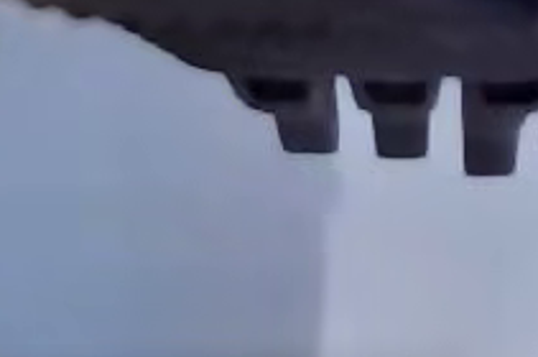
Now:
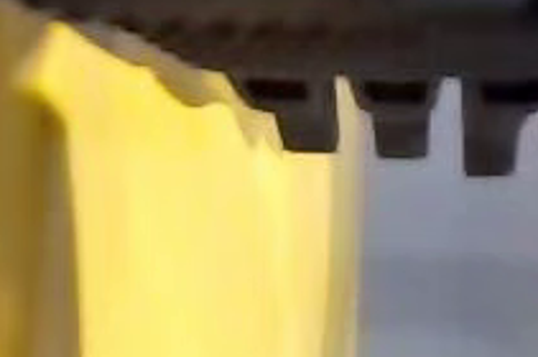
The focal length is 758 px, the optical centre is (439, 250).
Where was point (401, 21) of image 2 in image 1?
on the gripper
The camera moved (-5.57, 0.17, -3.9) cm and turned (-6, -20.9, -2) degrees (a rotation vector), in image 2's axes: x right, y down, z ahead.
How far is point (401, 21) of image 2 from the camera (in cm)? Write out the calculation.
In image 1: it moves with the camera, so can't triangulate
Depth ≈ 5.9 cm
